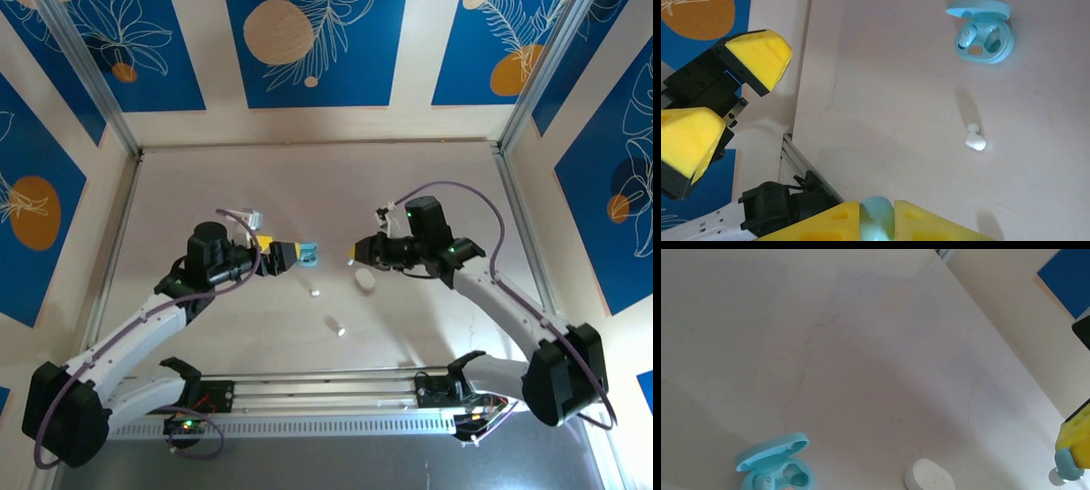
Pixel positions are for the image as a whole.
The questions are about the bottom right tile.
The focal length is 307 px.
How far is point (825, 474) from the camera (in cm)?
30.1
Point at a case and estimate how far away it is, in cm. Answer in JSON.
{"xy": [777, 476], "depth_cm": 25.7}
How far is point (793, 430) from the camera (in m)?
0.307
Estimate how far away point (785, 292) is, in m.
0.405
